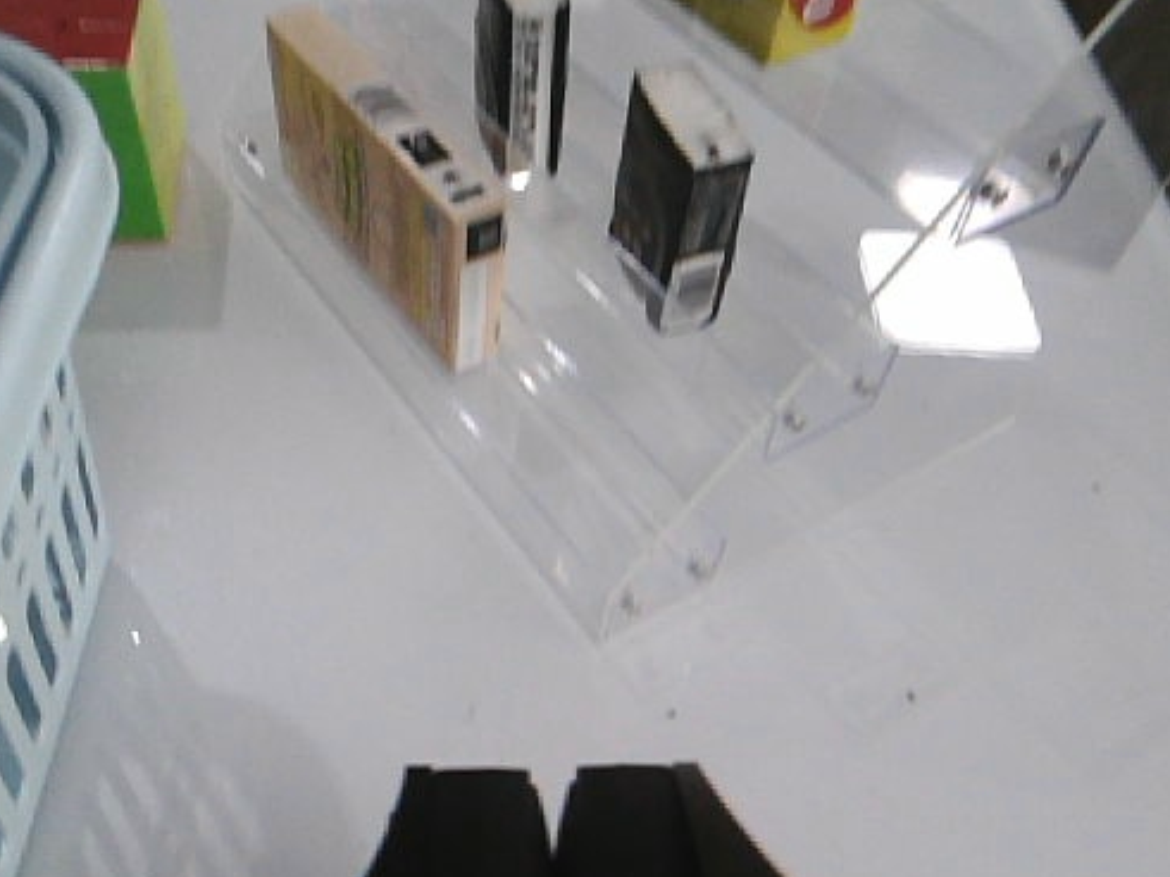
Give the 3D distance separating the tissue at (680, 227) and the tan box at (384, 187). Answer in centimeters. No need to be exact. 14cm
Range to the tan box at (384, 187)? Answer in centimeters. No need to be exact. 47cm
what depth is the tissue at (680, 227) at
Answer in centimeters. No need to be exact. 38cm
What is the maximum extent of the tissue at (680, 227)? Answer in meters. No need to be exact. 0.08m
